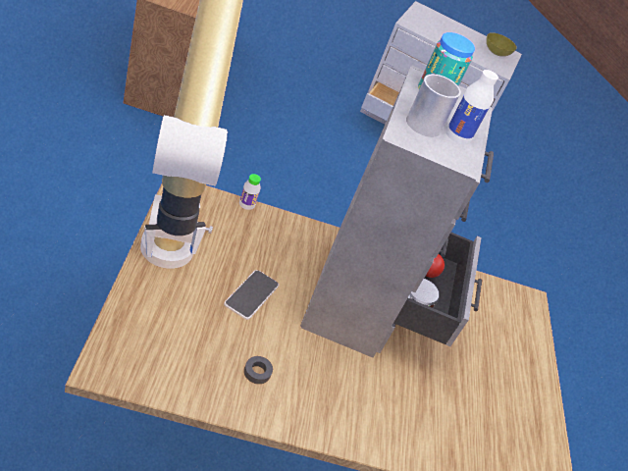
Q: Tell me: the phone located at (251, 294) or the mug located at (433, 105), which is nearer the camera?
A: the mug
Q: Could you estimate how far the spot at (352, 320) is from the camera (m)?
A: ~1.67m
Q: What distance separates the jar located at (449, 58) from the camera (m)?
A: ~1.43m
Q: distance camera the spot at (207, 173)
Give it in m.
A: ~1.19m
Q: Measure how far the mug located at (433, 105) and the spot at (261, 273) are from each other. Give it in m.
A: ~0.67m
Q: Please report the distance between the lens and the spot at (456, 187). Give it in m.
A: ~1.37m
